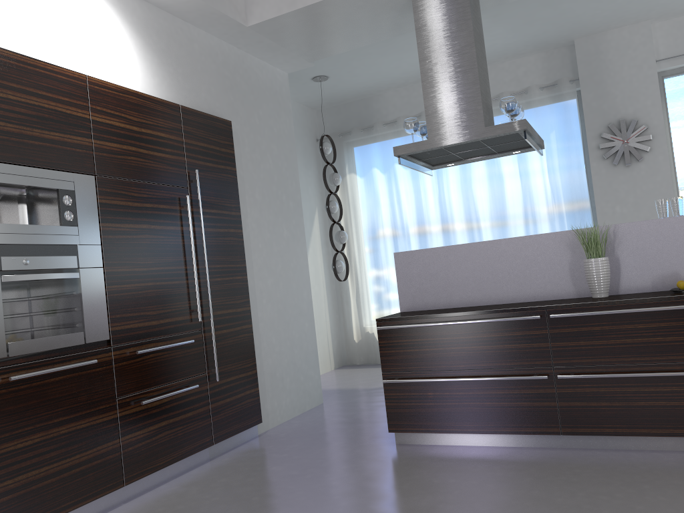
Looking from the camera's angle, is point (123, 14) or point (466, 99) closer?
point (123, 14)

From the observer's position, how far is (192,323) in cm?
404

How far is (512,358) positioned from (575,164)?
3760 millimetres

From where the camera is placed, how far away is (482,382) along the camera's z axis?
367 cm

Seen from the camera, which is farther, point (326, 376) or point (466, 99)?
point (326, 376)

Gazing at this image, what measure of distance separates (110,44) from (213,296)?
1.80m

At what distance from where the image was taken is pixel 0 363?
2.83m

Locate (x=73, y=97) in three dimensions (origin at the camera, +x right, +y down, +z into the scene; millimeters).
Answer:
(-1530, -909, 3380)

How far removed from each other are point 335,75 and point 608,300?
446 centimetres

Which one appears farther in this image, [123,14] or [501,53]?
[501,53]

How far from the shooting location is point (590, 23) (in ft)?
20.1

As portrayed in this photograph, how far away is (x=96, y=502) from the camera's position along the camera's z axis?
3.26 metres

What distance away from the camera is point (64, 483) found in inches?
120

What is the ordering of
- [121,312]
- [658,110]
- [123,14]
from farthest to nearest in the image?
[658,110], [123,14], [121,312]

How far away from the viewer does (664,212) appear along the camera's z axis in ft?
12.0

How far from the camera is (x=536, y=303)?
12.3ft

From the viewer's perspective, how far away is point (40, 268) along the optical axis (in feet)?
10.1

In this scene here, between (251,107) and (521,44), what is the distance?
10.7 feet

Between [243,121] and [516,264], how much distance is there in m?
2.53

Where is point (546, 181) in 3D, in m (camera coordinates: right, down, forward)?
(2.32, -0.85, 6.73)

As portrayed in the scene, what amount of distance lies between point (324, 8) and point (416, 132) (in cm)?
117

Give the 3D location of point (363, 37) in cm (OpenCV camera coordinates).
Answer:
(19, -189, 512)

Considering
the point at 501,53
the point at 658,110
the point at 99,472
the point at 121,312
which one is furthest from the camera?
the point at 501,53
